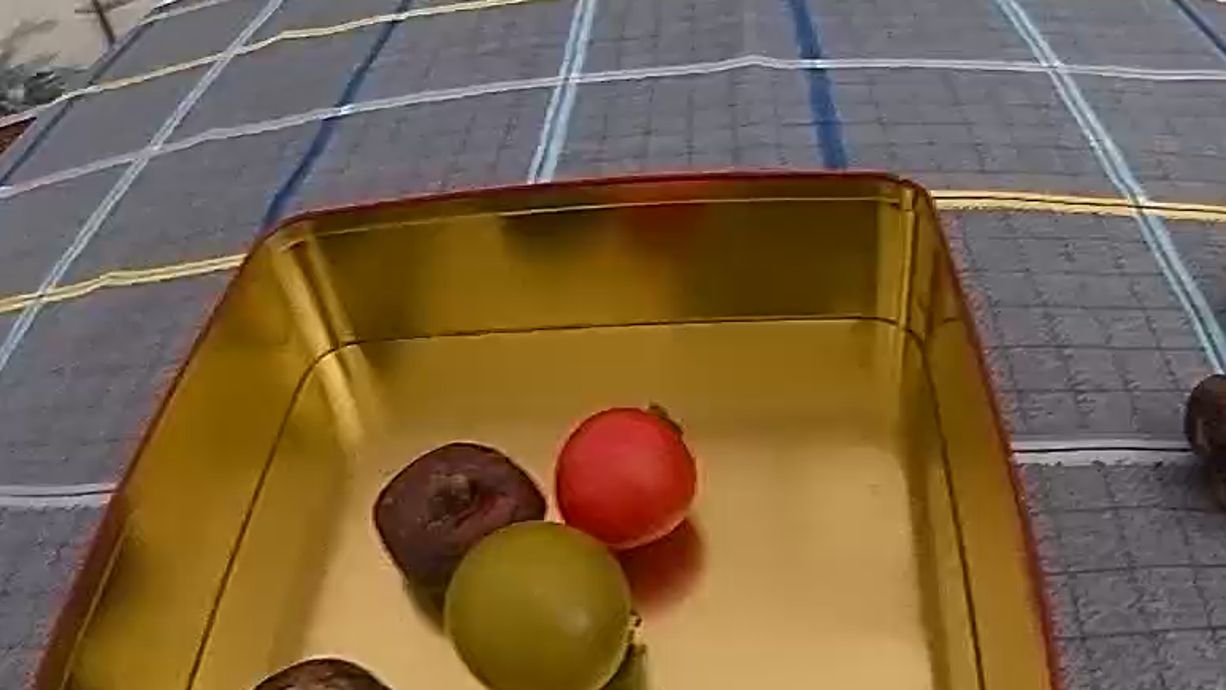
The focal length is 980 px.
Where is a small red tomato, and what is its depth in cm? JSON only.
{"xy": [620, 467], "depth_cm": 20.5}
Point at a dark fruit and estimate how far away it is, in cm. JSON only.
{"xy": [452, 495], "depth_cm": 20.9}
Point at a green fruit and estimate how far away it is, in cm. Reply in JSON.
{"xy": [541, 609], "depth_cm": 17.9}
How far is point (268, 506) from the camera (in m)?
0.246
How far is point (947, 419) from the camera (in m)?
0.212
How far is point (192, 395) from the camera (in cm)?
21.4
